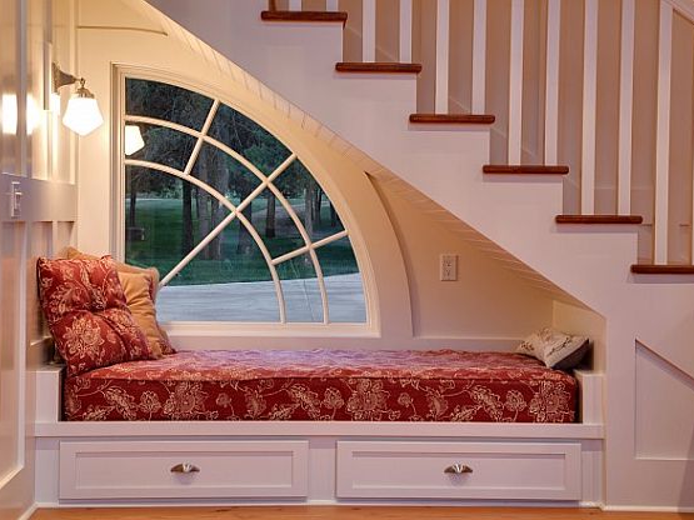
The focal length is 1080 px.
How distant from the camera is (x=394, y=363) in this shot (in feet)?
13.4

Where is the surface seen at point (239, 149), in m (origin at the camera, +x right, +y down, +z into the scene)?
(-0.46, -0.48, 4.66)

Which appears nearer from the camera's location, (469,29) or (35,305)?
(35,305)

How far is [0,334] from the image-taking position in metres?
3.30

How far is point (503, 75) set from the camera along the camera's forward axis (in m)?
4.48

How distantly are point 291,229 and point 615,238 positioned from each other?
1.51 metres

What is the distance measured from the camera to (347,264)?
4684 mm

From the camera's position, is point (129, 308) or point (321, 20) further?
point (129, 308)

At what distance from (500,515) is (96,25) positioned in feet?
8.29

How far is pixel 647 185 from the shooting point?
4.48 meters

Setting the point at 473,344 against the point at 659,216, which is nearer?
the point at 659,216

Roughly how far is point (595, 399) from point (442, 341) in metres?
0.93

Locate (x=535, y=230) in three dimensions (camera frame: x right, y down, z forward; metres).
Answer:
(0.65, -0.10, 3.72)

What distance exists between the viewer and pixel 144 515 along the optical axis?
3.68 metres

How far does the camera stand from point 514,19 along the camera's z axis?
3657mm

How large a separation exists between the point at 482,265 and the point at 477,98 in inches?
44.7

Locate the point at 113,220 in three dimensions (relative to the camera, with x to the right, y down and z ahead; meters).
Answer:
(-0.99, -0.17, 4.57)

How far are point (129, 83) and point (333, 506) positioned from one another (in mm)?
2012

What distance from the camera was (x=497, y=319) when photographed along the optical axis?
4.63 meters

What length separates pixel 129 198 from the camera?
4640 millimetres

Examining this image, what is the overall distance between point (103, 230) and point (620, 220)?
211 centimetres
